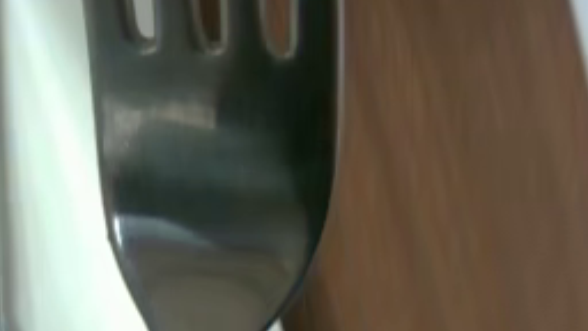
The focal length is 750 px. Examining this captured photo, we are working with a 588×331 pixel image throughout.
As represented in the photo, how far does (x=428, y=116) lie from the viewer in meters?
0.289

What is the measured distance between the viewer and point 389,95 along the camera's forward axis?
0.921 feet

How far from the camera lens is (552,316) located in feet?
1.039

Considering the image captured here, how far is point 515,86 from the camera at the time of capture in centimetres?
31.2

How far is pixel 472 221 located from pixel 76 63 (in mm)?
165

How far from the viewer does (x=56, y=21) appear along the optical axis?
207 mm

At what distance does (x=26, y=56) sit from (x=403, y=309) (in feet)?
0.525

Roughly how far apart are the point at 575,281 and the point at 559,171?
46 millimetres

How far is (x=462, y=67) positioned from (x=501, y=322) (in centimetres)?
10.0

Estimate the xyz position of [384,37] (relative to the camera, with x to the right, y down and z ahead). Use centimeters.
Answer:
(3.2, -4.7, 28.0)

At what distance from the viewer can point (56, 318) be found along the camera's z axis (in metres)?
0.213

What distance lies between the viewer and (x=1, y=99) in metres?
0.209

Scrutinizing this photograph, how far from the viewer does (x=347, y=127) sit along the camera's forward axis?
10.65 inches

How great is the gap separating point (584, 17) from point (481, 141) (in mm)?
68

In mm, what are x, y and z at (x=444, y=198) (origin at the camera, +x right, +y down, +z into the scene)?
(55, 13, 291)

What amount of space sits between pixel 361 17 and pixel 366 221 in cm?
7.4

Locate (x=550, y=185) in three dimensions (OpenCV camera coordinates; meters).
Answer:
(0.102, 0.008, 0.319)

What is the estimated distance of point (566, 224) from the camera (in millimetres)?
323
